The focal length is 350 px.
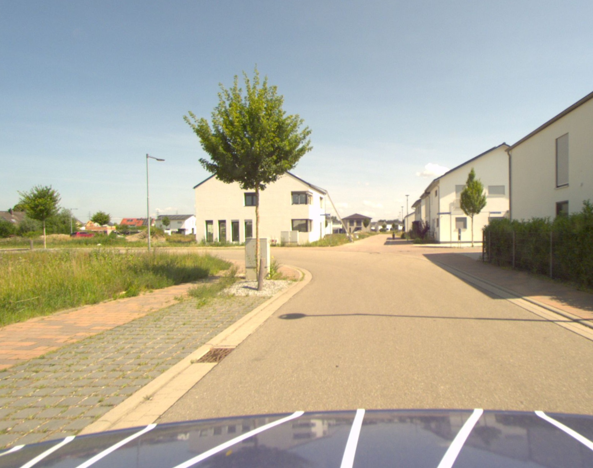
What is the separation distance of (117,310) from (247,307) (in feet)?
8.72

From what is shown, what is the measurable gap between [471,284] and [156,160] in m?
21.5

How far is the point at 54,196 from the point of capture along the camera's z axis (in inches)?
1391

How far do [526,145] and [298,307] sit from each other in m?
15.2

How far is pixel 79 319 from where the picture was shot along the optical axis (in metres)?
7.63

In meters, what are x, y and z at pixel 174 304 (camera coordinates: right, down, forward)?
(-2.63, 1.60, 8.55)

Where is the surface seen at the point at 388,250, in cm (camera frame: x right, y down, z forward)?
(700, 126, 2500)

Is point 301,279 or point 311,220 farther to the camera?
point 311,220

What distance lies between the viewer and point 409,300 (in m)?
7.93

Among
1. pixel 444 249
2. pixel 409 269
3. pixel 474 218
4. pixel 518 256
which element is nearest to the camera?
pixel 518 256

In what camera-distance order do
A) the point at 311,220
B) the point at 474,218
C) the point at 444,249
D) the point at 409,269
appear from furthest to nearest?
the point at 311,220 > the point at 474,218 > the point at 444,249 > the point at 409,269

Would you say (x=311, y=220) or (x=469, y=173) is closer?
(x=469, y=173)

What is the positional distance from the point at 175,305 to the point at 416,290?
19.8 feet

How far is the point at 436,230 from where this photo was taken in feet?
112

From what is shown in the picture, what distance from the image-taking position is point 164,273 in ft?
40.9

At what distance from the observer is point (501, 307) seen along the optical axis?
260 inches

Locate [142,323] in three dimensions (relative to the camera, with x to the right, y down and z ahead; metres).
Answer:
(-2.77, 1.68, 7.20)

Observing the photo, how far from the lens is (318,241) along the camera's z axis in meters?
36.7

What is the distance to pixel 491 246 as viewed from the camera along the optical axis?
43.0 feet

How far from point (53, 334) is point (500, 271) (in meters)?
12.2

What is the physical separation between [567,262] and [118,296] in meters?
11.0

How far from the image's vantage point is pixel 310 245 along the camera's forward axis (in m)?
31.4

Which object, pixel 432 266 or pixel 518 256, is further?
pixel 432 266
